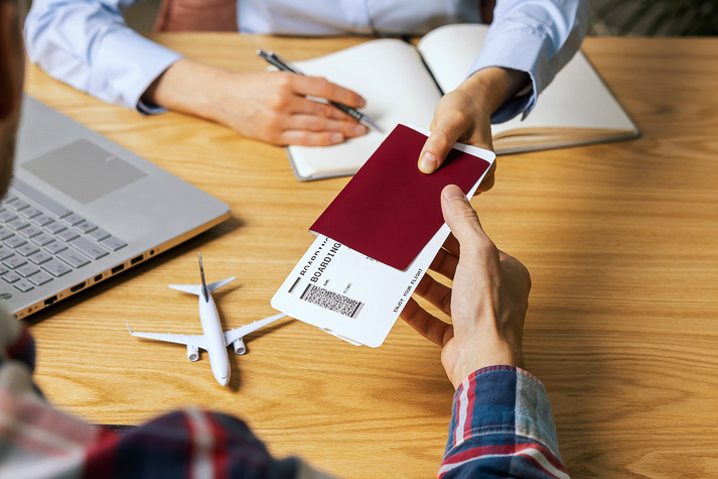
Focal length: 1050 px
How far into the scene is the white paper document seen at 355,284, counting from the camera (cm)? 86.6
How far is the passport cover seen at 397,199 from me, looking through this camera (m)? 0.922
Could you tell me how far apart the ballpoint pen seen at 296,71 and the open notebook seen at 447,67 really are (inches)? 6.8
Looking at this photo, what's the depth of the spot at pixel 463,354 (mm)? 833
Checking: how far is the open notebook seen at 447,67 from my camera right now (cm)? 119.1
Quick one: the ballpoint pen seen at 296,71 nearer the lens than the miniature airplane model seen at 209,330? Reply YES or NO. NO
